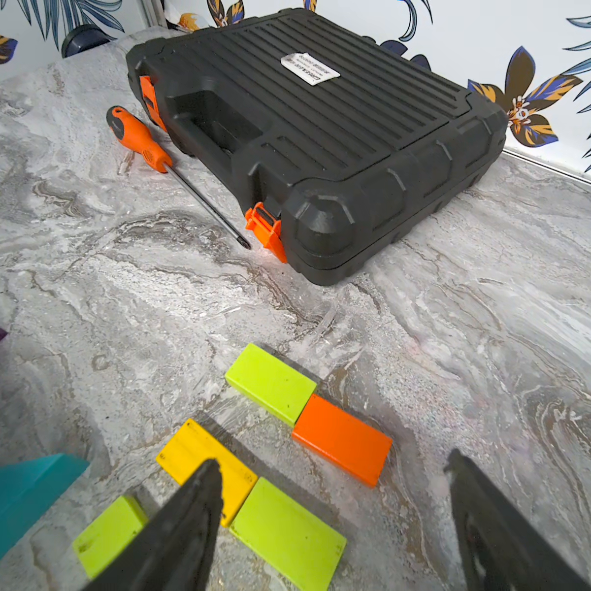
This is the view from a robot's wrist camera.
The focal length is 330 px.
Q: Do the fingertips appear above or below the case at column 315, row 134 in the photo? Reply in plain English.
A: In the photo, the fingertips are below the case at column 315, row 134.
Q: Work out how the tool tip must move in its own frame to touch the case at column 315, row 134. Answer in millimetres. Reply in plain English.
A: The TCP reaches the case at column 315, row 134 after a tool-frame translation of 24 millimetres to the left, 70 millimetres up and 270 millimetres forward.
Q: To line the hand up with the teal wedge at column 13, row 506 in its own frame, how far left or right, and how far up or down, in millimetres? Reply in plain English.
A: To line the gripper up with the teal wedge at column 13, row 506 in its own frame, it should move 175 millimetres to the left and 89 millimetres down.
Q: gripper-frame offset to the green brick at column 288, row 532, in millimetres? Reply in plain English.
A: In the end effector's own frame, reaching the green brick at column 288, row 532 takes a move of 29 millimetres to the left, 109 millimetres down and 47 millimetres forward.
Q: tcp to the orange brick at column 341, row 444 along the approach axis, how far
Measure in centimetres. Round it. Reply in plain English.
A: In the pointing direction, the distance still to close between the jaws and the orange brick at column 341, row 444 is 9 centimetres.
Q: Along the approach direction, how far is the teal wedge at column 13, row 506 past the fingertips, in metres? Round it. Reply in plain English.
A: Counting only the direction the gripper points, the teal wedge at column 13, row 506 is ahead of the jaw tips by 0.05 metres.
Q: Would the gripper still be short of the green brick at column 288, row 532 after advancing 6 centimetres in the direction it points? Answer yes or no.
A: no
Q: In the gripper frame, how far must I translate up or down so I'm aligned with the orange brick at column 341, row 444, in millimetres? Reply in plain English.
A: For the arm to point straight at the orange brick at column 341, row 444, its up/down shift in the gripper frame is 91 millimetres down.
